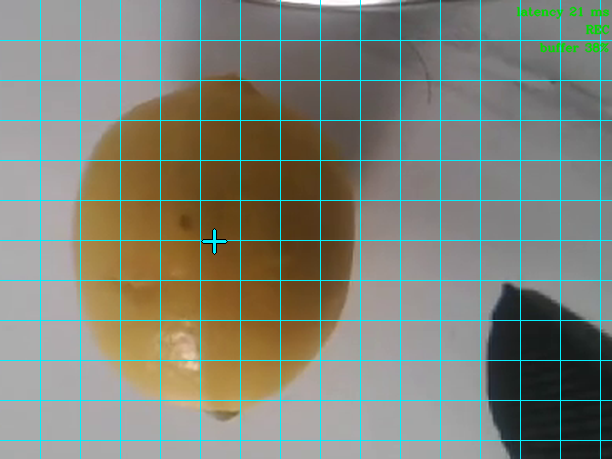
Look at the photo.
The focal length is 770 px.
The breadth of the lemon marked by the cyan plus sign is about 0.06m.
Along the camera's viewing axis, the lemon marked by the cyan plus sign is 0.13m out.
